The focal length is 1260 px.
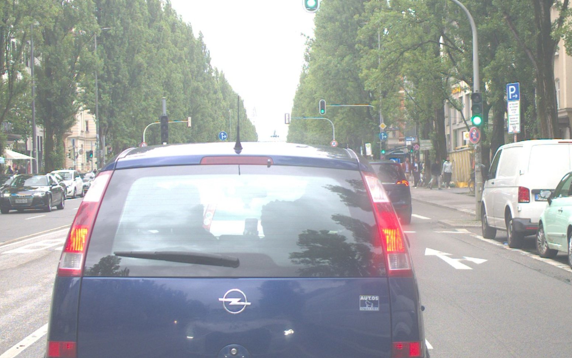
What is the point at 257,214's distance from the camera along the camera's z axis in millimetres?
7323

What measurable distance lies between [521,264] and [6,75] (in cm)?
5936

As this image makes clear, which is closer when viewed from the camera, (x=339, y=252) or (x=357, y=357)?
(x=357, y=357)

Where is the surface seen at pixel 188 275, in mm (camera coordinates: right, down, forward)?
(-409, 398, 5265)

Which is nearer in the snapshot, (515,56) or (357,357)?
(357,357)

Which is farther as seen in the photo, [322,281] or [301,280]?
[301,280]

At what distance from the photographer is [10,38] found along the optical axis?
247 feet

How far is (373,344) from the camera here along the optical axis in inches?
195

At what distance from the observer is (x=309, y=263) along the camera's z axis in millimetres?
5390

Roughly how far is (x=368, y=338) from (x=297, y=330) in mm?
297

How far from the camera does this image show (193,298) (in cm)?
495

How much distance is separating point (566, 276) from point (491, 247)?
5772 mm

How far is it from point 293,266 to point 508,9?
4504 centimetres

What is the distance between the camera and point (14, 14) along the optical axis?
68646mm

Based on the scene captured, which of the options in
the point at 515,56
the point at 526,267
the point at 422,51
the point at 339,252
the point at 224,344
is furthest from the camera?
the point at 422,51

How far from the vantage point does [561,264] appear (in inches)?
760

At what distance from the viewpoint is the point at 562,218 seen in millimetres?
19581

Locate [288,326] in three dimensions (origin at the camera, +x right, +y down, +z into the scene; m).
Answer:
(0.01, 0.57, 4.94)

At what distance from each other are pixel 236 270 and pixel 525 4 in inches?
1600

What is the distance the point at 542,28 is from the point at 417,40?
74.9ft

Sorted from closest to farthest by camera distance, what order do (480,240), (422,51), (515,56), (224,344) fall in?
1. (224,344)
2. (480,240)
3. (515,56)
4. (422,51)

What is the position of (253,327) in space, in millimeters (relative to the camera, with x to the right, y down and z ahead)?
(-127, 573, 4919)

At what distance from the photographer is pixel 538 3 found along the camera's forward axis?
44.8m
